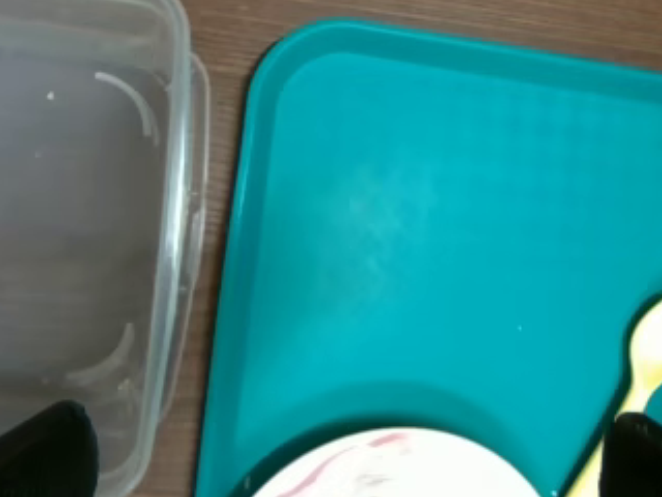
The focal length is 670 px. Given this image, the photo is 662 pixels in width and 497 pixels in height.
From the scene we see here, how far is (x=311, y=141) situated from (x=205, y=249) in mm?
75

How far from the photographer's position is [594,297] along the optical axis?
369mm

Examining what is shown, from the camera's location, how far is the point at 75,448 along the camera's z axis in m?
0.09

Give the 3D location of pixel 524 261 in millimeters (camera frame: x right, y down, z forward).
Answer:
(105, 7, 362)

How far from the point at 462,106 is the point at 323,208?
92mm

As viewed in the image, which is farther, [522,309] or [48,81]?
[522,309]

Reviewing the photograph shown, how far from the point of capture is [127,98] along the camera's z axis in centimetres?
32.4

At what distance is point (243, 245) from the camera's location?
33.2 centimetres

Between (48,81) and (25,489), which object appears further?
(48,81)

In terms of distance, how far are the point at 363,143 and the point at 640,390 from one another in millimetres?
201

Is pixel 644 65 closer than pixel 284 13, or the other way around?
pixel 284 13

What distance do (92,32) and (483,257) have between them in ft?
0.73

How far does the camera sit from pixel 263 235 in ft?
1.12

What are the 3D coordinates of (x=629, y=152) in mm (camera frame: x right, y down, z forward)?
(168, -54, 369)

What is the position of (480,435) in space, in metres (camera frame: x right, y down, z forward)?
(0.080, 0.099, 0.363)

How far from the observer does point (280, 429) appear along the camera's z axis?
1.139 ft

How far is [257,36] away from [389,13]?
0.232 feet

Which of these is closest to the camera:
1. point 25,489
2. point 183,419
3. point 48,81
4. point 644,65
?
point 25,489

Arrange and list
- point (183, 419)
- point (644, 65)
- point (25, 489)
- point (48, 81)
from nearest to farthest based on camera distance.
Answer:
point (25, 489), point (48, 81), point (183, 419), point (644, 65)

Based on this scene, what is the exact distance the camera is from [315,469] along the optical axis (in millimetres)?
333

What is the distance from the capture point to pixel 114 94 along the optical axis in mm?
323

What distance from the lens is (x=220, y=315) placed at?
32.8cm

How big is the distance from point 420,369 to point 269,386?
0.08 m
